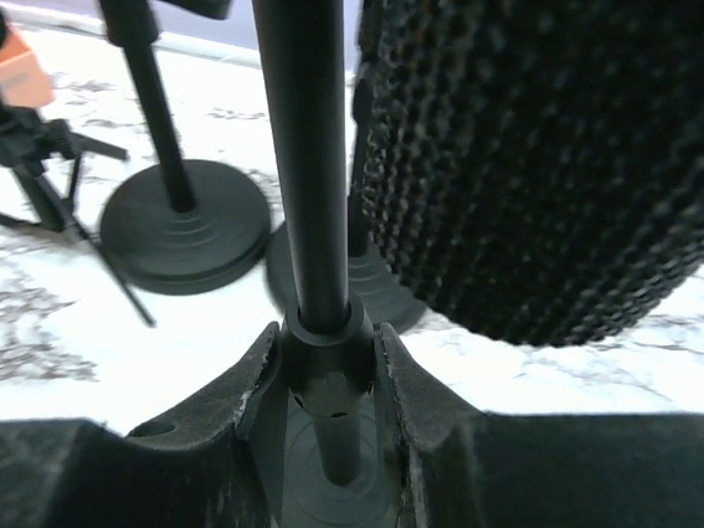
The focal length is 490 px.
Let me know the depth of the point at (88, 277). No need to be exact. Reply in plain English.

The camera is separated from the point at (88, 277) by 12 inches.

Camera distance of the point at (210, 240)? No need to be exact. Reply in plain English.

The camera's distance to the point at (210, 240) comes out to 12 inches.

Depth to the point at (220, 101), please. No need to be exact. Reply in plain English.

The depth of the point at (220, 101) is 17 inches.

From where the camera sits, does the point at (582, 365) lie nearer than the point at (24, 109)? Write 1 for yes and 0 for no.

0

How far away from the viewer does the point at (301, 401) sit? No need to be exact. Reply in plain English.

Looking through the camera, the point at (301, 401) is about 5 inches away.

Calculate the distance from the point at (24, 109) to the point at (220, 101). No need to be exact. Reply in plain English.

A straight line from the point at (24, 109) to the point at (220, 101) would be 8 inches long.

